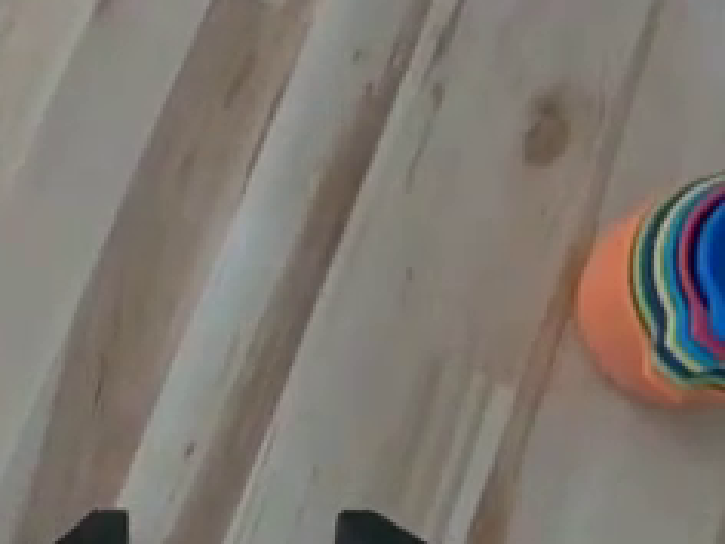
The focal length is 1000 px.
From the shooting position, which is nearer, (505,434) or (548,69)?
(505,434)

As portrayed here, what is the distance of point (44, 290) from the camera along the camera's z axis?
38.2 cm

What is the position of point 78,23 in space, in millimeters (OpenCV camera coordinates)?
(-119, -105, 416)

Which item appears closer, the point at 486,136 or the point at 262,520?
the point at 262,520

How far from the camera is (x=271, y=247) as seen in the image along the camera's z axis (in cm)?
41.0

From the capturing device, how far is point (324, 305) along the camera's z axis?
1.341 ft

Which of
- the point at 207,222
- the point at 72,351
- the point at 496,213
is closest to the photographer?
the point at 72,351

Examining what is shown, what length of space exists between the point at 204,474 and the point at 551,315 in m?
0.16

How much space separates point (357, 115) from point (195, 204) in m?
0.08

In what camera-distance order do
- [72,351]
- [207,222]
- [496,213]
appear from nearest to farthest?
[72,351], [207,222], [496,213]

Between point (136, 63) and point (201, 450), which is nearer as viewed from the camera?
point (201, 450)

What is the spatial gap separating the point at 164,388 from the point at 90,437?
35 millimetres

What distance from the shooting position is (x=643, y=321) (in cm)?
37.9

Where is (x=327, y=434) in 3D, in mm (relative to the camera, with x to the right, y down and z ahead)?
(-15, 64, 395)

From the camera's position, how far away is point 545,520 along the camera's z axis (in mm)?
407

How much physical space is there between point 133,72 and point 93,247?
0.08 m

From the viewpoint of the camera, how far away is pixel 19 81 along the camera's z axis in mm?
403

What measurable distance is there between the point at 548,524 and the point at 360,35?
0.711ft

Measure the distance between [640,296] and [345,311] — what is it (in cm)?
10.8

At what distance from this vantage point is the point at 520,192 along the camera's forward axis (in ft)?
1.45

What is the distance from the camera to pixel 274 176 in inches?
16.48

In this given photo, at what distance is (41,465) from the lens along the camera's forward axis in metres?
0.36

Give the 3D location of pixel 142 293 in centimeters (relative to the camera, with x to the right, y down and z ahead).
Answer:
(-8.8, 0.8, 39.2)
